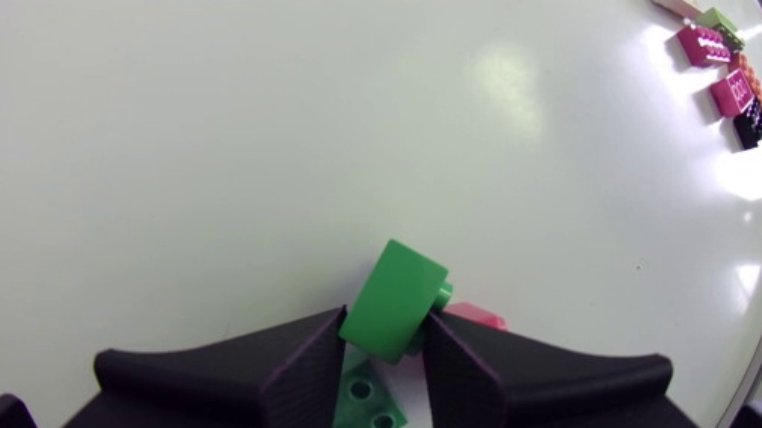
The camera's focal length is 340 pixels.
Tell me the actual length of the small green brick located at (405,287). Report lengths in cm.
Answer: 3.1
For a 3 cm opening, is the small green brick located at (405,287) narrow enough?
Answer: yes
